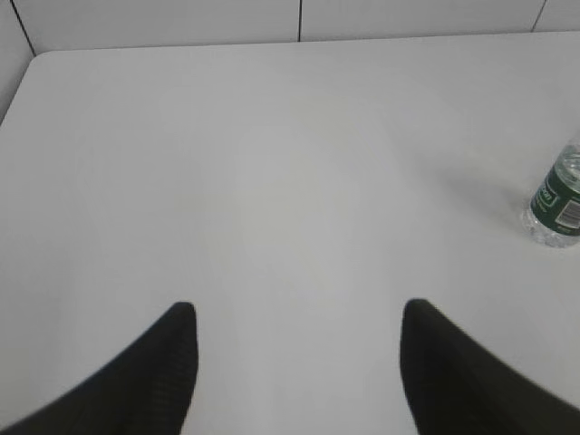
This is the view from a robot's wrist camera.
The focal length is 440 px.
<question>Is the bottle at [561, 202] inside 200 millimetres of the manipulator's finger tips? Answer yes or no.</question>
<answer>No.</answer>
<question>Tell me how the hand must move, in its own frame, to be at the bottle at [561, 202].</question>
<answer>Right by 247 millimetres / down by 74 millimetres / forward by 293 millimetres.</answer>
